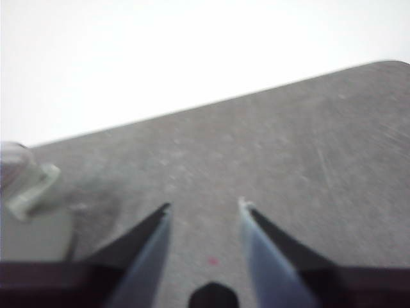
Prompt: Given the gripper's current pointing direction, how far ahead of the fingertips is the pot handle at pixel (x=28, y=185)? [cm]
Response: 17.2 centimeters.

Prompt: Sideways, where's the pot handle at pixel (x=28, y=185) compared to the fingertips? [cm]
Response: 20.1 centimeters to the left.

